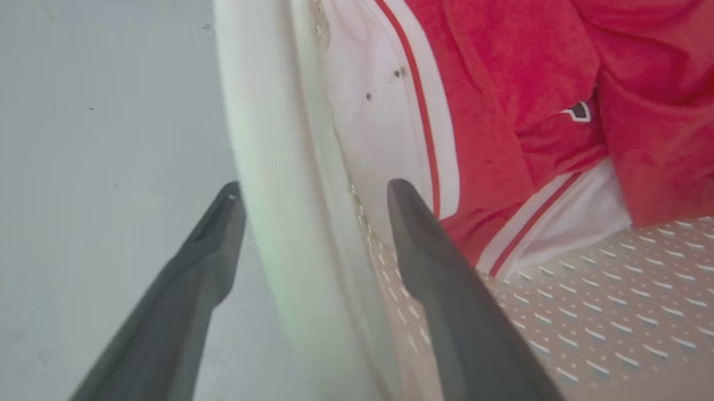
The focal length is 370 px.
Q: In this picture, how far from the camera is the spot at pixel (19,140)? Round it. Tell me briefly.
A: The estimated depth of the spot at pixel (19,140) from the camera is 22 centimetres.
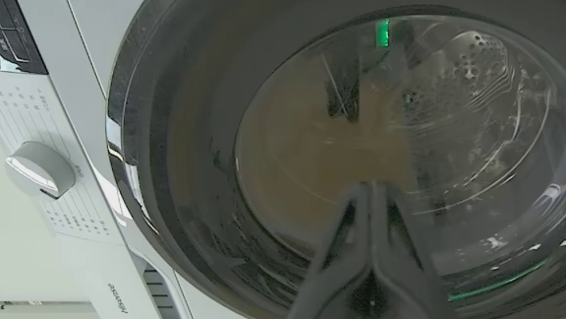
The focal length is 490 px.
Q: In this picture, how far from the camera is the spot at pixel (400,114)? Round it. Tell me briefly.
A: The estimated depth of the spot at pixel (400,114) from the camera is 44 centimetres.
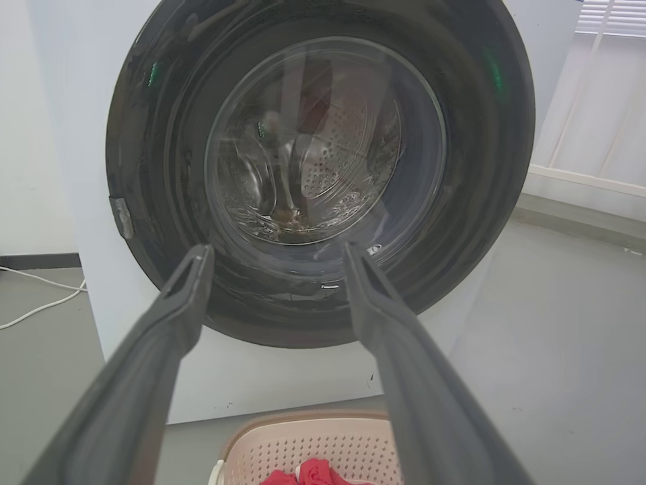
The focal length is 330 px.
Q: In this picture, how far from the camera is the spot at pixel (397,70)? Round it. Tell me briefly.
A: The estimated depth of the spot at pixel (397,70) from the camera is 37 centimetres.
